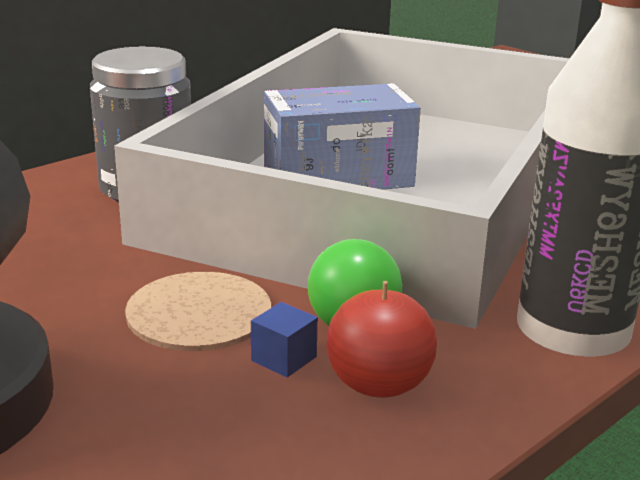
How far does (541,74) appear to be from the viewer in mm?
862

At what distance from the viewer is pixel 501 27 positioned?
219.0 cm

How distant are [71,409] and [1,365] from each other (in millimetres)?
47

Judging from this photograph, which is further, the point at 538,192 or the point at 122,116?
the point at 122,116

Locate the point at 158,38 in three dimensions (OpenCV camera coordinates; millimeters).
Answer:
(-188, -234, 1074)

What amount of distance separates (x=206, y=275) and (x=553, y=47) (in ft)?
5.484

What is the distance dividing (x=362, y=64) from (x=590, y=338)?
47.1 cm

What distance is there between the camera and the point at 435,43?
89.6 cm

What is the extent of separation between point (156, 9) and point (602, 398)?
73.7 centimetres

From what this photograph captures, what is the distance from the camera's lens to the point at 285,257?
607 mm

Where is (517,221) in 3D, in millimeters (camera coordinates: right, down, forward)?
(135, -13, 633)

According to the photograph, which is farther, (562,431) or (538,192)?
(538,192)

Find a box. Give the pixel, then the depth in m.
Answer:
(344, 134), 0.723 m

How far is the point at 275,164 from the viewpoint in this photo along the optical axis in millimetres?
740

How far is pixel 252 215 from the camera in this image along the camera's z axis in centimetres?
60.4

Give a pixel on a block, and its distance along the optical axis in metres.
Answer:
(284, 339), 0.509 metres

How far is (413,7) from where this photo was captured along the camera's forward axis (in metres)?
5.098

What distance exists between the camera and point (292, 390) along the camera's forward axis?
0.508 m

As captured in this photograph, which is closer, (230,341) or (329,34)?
(230,341)
